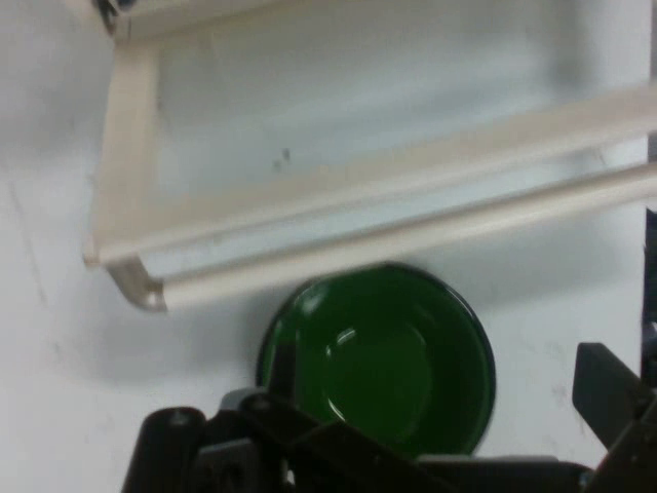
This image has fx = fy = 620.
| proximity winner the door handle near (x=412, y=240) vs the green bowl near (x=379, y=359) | door handle |
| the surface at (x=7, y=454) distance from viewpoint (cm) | 49 |
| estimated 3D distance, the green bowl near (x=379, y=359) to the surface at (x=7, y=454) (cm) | 30 |
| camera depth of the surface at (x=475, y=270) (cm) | 48 |
